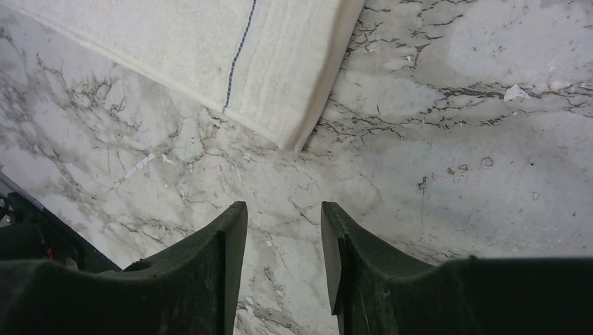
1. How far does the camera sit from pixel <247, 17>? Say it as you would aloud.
twenty-two centimetres
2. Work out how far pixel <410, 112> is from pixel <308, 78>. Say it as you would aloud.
seven centimetres
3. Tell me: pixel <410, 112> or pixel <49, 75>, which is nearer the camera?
pixel <410, 112>
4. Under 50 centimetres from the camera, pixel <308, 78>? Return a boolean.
true
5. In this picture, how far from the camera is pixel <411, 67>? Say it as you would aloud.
seventeen centimetres
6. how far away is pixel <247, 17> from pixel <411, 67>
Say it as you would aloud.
twelve centimetres
